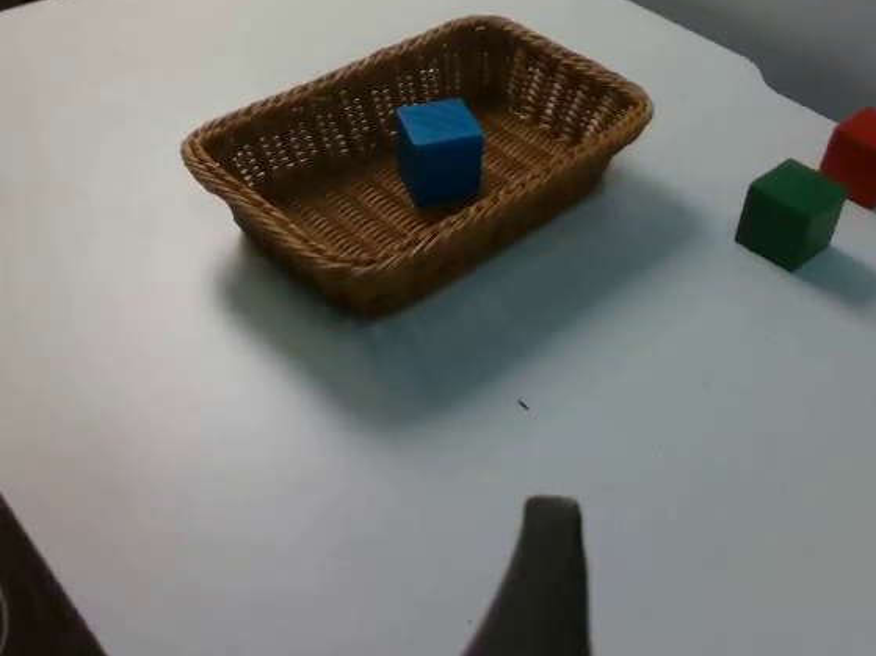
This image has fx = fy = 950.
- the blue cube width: 6.1 centimeters
